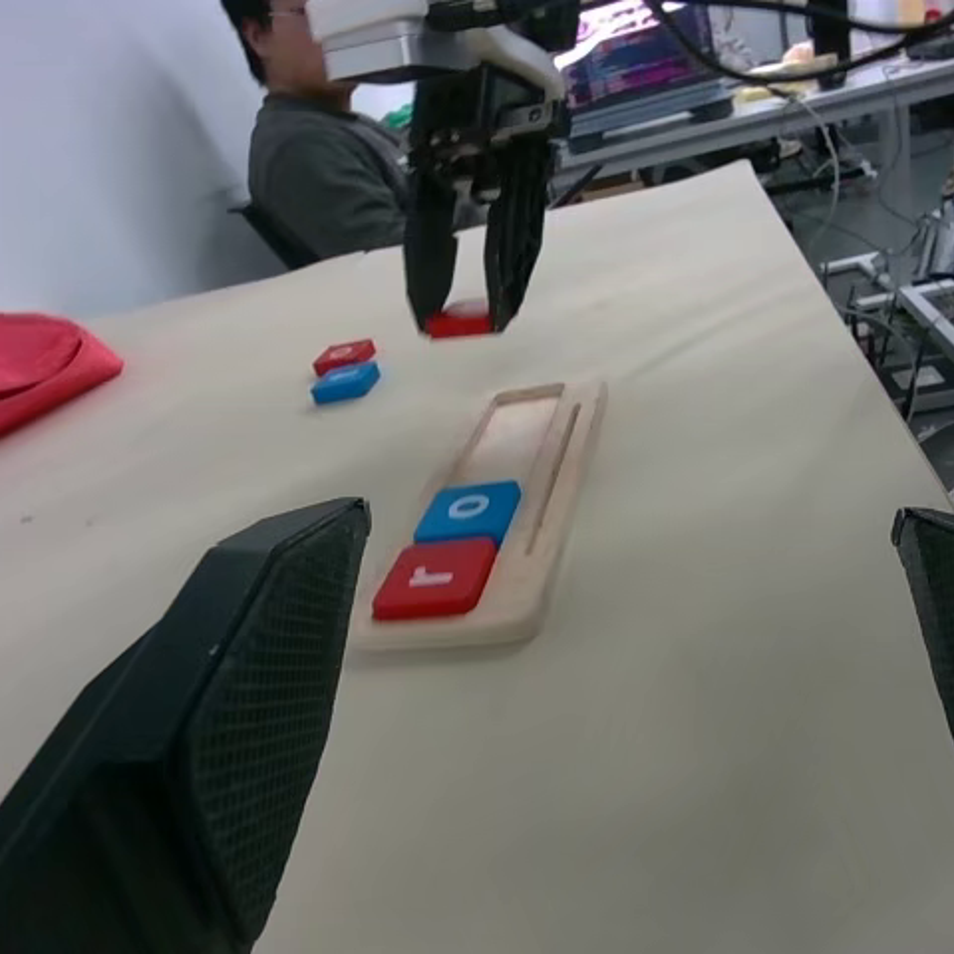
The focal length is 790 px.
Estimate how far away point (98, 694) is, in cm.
6.0
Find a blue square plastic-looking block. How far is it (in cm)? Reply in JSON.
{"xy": [481, 507], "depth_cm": 24.3}
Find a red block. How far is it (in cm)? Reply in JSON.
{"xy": [438, 577], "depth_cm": 21.3}
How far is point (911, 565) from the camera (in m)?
0.100
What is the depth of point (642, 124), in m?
1.327
